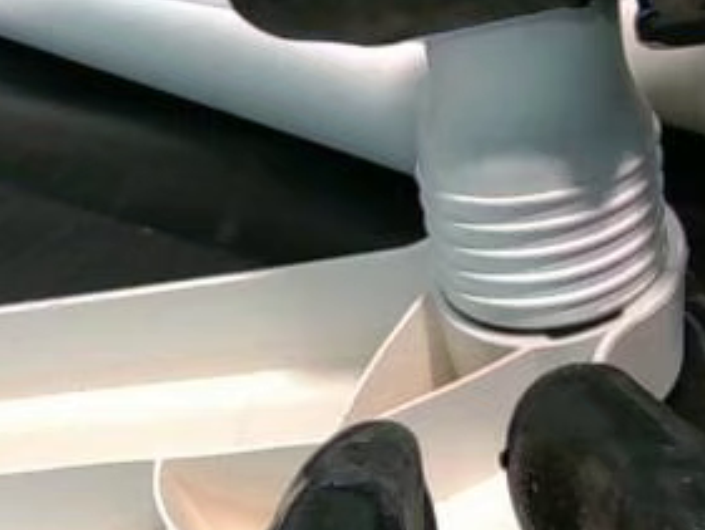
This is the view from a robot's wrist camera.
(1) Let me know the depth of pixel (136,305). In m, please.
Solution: ~0.238 m.
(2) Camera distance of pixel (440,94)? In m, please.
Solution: ~0.184 m.
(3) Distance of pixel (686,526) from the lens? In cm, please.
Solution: ~6.8 cm.
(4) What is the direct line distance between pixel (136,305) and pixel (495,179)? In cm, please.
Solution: ~9.7 cm.
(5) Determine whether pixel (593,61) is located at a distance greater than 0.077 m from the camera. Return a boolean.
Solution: True
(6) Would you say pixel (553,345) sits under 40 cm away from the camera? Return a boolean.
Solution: True
